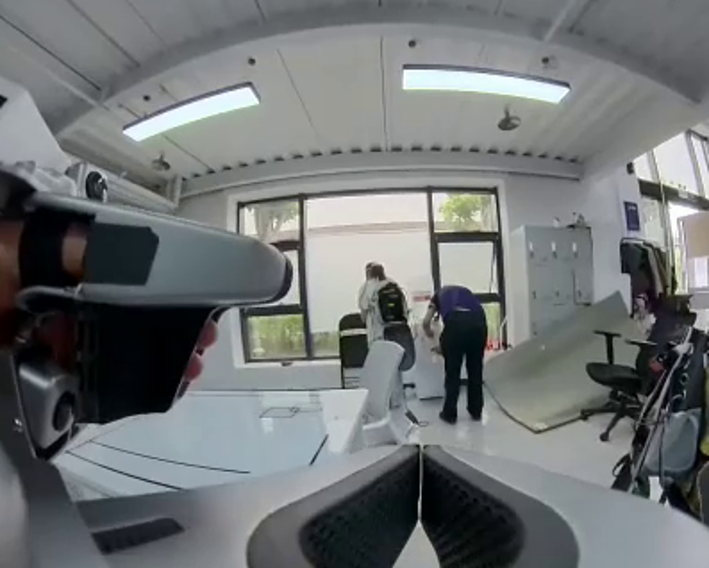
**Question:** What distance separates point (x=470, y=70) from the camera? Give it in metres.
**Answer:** 1.41 meters

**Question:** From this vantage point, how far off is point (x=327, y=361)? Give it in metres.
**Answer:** 3.31 meters

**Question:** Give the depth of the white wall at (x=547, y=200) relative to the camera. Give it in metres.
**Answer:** 2.94 meters

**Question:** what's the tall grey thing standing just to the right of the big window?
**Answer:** it's a set of lockers.

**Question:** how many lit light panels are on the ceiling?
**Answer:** there are two lit panels on the ceiling.

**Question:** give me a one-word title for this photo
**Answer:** workshop

